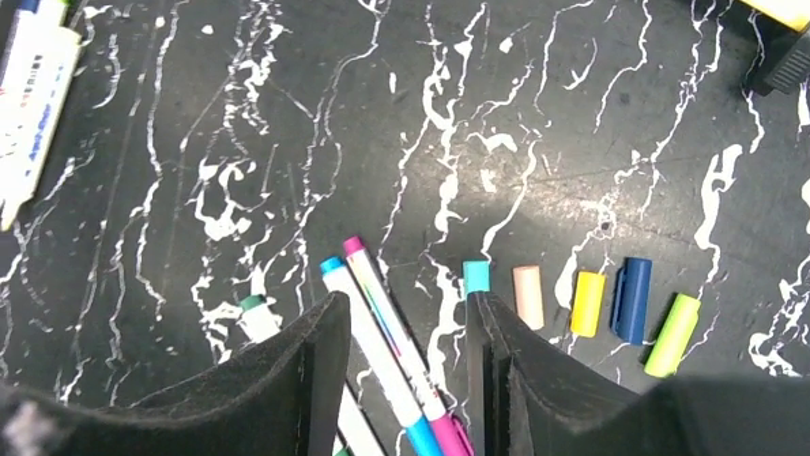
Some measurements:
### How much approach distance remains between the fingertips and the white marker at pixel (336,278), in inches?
2.9 inches

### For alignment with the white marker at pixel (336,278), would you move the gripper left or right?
Left

